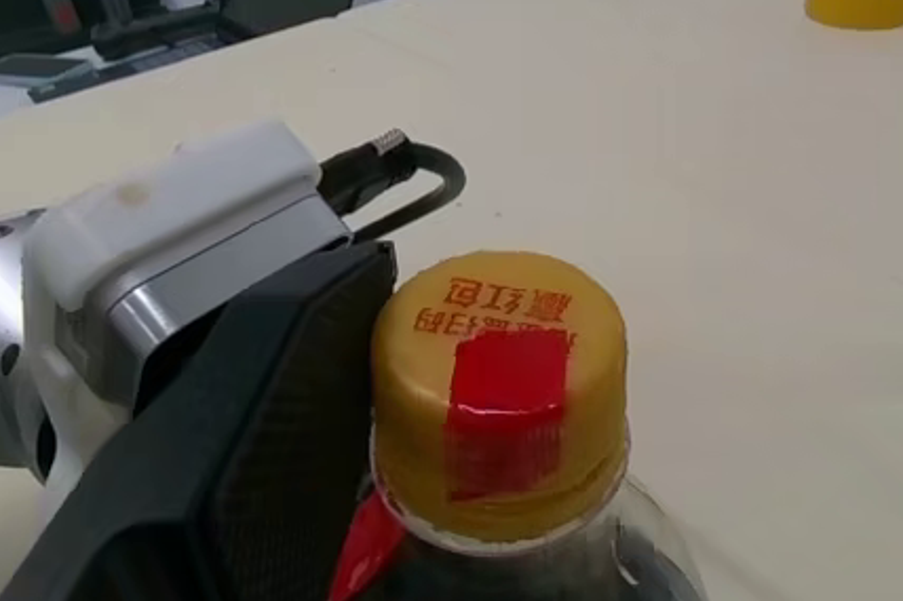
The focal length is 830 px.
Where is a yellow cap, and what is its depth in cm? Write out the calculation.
Location: (498, 346)
Edge pixels: (501, 254), (501, 540)
Span in pixels = 540 - 254 = 286 px
Real span ≈ 3.0 cm
Depth = focal length * real span / span in pixels = 830 * 3.0 / 286 = 8.7 cm
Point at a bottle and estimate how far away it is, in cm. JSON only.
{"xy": [509, 566], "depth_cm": 9.0}
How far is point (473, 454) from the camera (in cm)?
8.2
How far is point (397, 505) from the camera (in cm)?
8.6
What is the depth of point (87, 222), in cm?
12.2
